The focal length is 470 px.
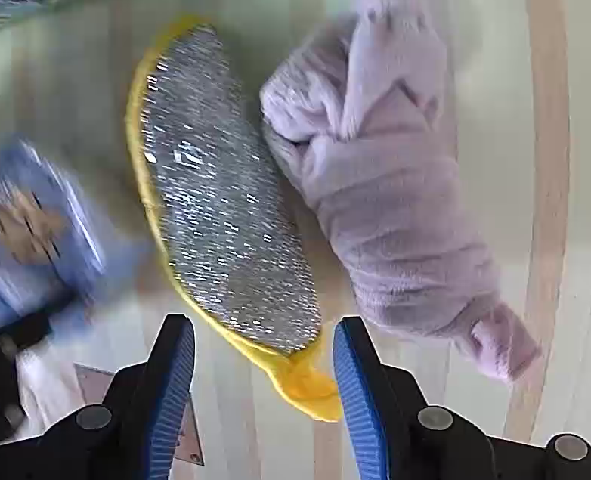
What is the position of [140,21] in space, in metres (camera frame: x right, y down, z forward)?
(-0.066, -0.095, 0.179)

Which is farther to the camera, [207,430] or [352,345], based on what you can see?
[207,430]

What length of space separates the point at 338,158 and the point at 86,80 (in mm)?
129

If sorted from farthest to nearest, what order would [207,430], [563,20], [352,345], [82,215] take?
[207,430] > [82,215] > [563,20] > [352,345]

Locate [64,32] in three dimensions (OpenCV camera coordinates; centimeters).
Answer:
(-11.1, -10.0, 19.0)

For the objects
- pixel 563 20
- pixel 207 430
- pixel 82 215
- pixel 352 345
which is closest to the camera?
pixel 352 345

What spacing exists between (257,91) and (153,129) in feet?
0.142

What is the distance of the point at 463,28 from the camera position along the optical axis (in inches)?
5.88

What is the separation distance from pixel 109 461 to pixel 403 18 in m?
0.151

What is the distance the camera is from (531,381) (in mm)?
179

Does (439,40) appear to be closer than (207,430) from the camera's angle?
Yes

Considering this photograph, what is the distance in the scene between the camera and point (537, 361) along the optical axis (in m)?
0.176

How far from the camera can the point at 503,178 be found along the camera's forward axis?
0.161m

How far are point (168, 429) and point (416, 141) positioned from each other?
0.114m

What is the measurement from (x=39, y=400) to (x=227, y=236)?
21.1 centimetres

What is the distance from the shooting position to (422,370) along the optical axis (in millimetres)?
190

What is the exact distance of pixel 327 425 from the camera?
8.33 inches

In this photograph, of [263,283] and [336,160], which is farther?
[263,283]

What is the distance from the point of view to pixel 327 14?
0.526 feet

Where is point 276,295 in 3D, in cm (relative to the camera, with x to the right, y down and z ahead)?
(-0.7, 2.1, 17.7)

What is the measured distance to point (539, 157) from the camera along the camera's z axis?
0.155m

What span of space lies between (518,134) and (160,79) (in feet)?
0.447

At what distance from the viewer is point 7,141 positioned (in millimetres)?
218
